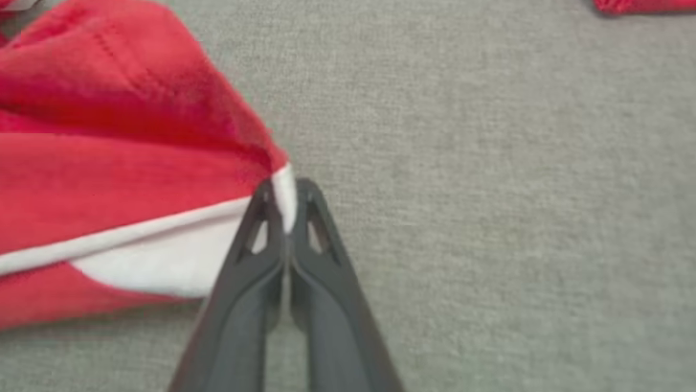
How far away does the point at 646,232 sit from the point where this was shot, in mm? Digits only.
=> 139
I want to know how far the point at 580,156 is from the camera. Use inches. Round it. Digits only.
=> 6
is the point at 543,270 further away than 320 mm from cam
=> No
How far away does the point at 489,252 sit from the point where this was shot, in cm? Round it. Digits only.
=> 14
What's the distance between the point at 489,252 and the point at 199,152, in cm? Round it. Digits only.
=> 9
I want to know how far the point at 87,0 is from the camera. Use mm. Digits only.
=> 135
